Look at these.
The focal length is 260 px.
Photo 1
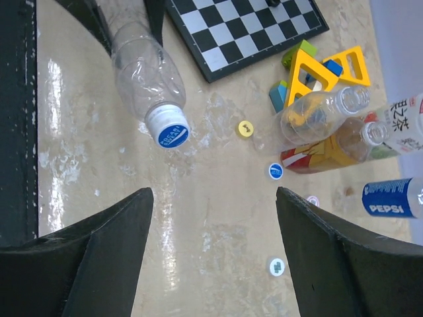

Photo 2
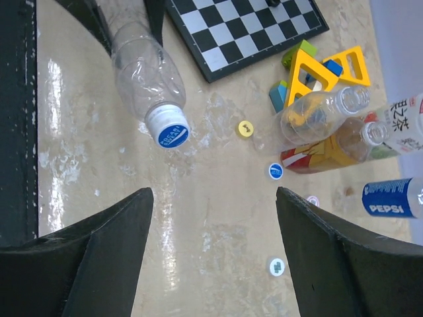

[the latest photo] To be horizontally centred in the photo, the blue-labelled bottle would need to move left.
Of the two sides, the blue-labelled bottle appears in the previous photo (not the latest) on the right.
